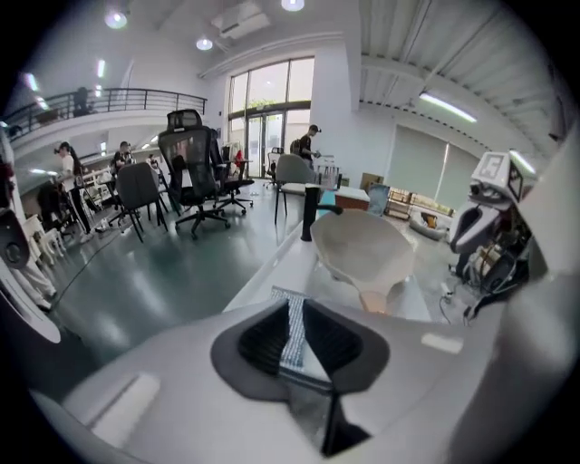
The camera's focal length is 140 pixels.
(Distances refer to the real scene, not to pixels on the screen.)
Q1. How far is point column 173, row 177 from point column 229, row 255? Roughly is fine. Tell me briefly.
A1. 38 inches

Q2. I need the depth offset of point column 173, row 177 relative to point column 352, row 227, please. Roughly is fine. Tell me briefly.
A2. Around 21 inches deeper.

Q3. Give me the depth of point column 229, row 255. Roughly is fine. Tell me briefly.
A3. About 45 inches.

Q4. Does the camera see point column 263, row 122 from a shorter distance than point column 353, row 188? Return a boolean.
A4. false

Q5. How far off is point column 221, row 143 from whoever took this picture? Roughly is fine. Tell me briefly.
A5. I'd estimate 181 inches.

